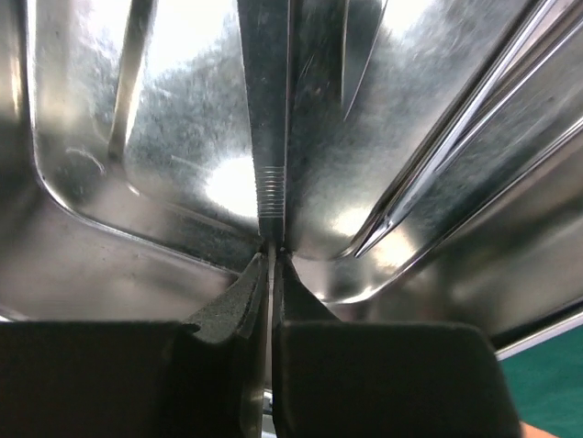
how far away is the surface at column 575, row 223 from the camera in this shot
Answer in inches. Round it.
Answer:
Maybe 4 inches.
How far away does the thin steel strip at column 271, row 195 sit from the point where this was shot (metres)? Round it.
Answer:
0.12 metres from the camera.
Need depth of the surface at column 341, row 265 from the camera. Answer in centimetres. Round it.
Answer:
It's 15 centimetres away.
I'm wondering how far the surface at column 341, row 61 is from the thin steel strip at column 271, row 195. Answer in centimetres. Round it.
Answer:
I'd say 5 centimetres.
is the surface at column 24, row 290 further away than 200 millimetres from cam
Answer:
No
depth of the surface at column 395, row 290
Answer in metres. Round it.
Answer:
Somewhere near 0.15 metres.
